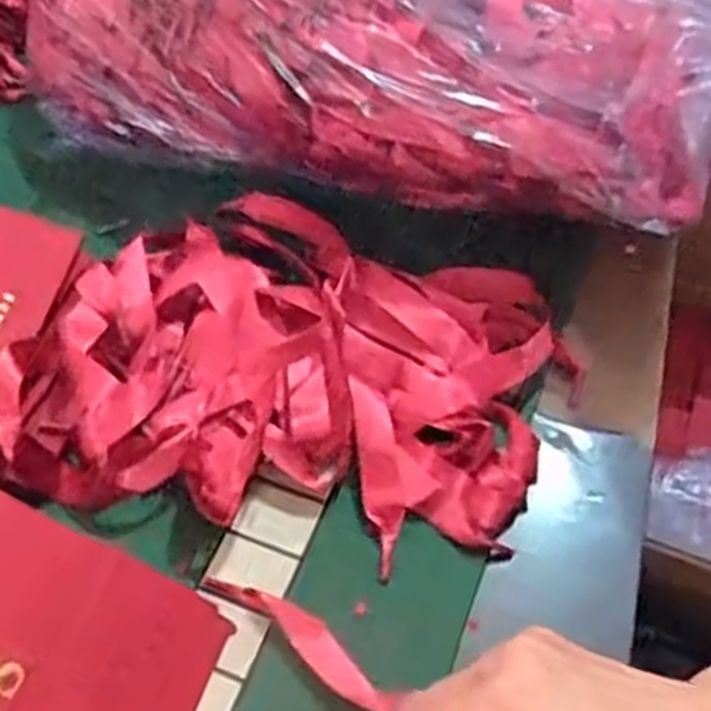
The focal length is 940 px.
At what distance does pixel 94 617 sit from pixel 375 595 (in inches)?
5.11

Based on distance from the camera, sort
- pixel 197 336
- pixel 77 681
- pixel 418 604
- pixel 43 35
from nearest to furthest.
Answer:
pixel 77 681 → pixel 418 604 → pixel 197 336 → pixel 43 35

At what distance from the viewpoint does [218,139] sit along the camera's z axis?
0.559 m

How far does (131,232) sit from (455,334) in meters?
0.220

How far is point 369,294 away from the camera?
0.527 meters

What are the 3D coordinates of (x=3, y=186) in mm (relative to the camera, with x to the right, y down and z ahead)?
(-237, -115, 634)

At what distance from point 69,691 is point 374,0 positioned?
35.1cm

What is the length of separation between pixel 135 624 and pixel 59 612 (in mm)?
33

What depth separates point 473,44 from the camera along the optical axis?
0.471 m

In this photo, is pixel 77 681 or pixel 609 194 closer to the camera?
pixel 77 681

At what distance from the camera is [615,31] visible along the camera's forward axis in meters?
0.494

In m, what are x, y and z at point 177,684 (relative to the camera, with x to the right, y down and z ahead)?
(-0.078, 0.142, 0.426)

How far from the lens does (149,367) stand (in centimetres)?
50.3

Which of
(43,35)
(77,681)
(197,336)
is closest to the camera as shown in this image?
(77,681)

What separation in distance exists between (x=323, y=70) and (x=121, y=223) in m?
0.179

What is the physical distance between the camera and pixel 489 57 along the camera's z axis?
472mm

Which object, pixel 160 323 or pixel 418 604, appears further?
pixel 160 323

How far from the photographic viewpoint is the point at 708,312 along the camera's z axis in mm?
885

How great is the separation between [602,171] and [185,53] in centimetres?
23.8

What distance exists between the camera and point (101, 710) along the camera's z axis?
0.409 m

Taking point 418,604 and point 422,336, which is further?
point 422,336

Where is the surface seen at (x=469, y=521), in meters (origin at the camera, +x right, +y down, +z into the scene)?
(0.056, 0.080, 0.467)

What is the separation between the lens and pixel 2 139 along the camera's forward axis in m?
0.632
